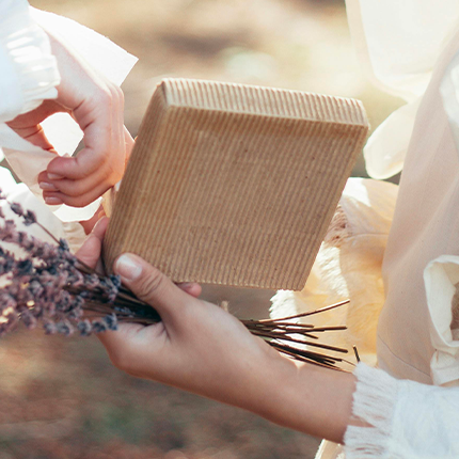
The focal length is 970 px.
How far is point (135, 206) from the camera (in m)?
0.57
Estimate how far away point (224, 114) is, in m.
0.54
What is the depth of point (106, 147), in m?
0.62
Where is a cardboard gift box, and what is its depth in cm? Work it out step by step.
Location: (235, 181)
Opposite edges: (105, 241), (367, 126)
Size in pixels = sqrt((367 - 105)^2 + (241 - 126)^2) = 286 px
True size ≈ 16.7 cm
Depth = focal length * true size / size in pixels = 970 * 16.7 / 286 = 56.6 cm
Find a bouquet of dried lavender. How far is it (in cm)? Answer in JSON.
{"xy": [48, 280], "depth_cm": 52.4}
